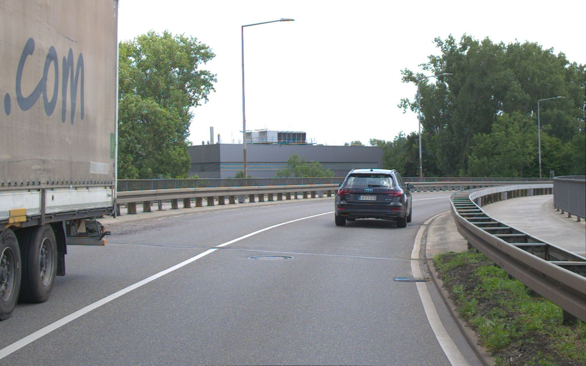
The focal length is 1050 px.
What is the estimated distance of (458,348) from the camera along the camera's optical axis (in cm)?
912

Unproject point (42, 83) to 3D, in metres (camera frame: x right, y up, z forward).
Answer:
(-2.49, 0.96, 10.50)

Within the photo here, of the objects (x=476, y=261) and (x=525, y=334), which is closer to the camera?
(x=525, y=334)

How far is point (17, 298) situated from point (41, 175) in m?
1.22

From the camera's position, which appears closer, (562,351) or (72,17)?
(562,351)

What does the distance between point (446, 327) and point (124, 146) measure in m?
5.64

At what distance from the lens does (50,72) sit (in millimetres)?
10782

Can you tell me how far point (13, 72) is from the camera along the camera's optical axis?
9635 mm

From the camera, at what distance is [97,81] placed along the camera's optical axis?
12.6 m

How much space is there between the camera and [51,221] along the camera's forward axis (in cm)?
1068

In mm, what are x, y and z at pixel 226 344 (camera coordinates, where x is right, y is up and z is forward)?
(-568, -1440, 9159)

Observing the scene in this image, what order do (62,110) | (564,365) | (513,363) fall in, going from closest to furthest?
(564,365) < (513,363) < (62,110)

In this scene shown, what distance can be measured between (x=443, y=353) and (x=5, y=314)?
4002 mm

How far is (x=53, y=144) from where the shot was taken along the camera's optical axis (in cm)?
1077

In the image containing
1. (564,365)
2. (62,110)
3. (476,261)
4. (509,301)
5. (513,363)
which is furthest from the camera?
(476,261)

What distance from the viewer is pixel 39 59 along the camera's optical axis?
10369 mm

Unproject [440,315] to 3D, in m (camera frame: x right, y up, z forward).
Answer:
(1.57, -1.42, 10.96)

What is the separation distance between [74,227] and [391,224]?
1568 centimetres

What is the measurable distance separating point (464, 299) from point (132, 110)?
18.4 ft

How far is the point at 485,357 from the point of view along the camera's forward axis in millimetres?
8506

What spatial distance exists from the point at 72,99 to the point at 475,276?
17.2 ft

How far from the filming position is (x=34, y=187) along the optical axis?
33.3ft

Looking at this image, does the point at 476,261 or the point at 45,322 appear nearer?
the point at 45,322
